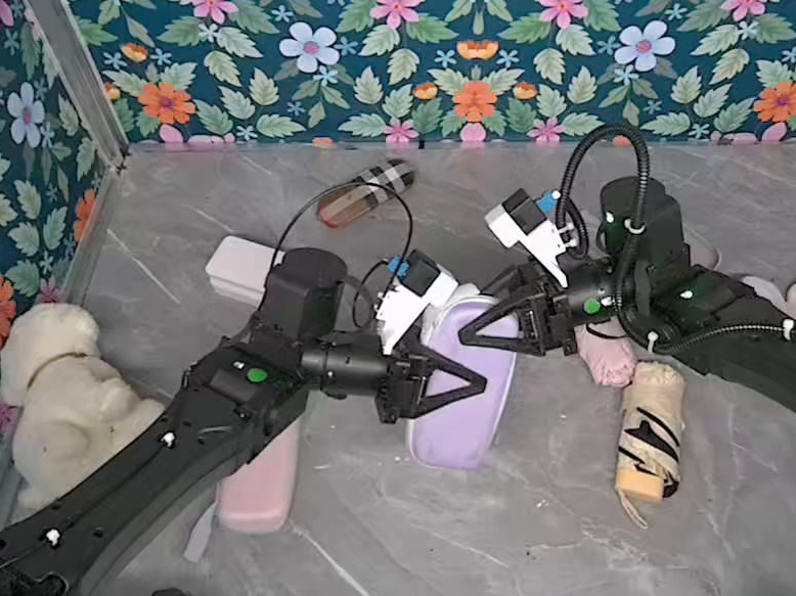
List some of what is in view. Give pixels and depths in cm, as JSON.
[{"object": "beige black striped umbrella", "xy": [656, 394], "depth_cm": 91.2}]
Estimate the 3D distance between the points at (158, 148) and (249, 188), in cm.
19.3
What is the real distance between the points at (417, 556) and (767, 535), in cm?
39.4
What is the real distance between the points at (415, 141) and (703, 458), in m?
0.649
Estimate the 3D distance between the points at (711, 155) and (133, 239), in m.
0.920
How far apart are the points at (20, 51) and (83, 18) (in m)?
0.103
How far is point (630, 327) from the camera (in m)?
0.662
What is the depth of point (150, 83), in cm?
117.2
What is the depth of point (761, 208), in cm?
115.1
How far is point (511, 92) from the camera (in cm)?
119.3
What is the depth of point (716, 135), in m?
1.256
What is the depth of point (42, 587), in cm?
42.1
